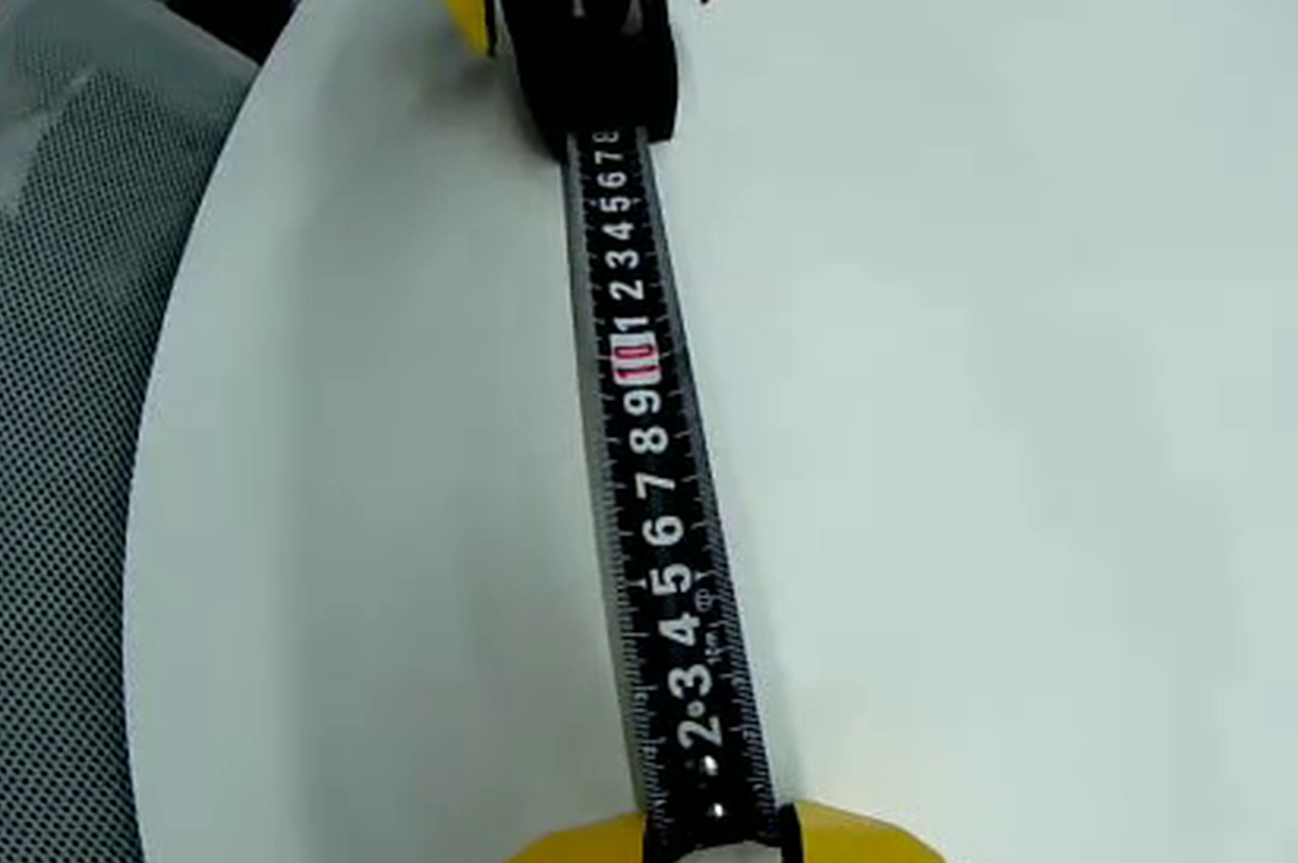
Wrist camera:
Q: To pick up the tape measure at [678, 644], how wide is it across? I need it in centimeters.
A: 2.4
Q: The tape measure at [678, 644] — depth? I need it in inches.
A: 4.8
